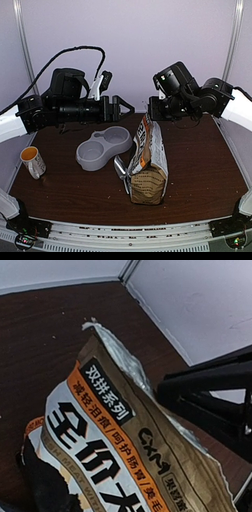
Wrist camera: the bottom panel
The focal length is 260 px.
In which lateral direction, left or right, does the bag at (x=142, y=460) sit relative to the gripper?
Left.
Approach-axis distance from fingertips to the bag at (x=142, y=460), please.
8.8 cm.
